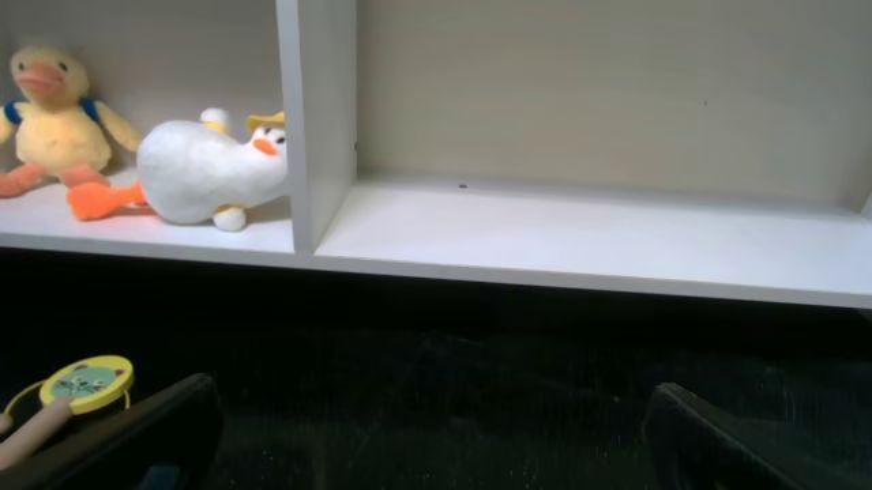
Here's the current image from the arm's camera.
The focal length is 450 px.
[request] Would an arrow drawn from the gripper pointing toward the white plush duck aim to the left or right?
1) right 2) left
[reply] 2
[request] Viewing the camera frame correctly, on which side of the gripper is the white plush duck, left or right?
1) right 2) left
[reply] 2
